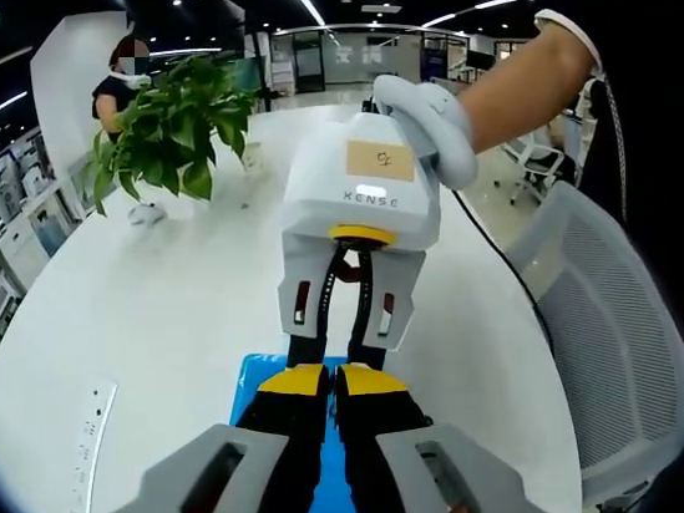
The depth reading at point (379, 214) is 9.1 centimetres.
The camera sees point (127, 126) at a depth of 32.1 centimetres.
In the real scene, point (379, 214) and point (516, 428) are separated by 28.2 centimetres, point to point.
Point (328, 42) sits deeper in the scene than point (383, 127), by 456.0 centimetres.
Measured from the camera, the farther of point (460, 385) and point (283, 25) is point (283, 25).
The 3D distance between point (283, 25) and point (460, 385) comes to 698.8 centimetres.
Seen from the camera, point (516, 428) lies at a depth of 18.8 centimetres.
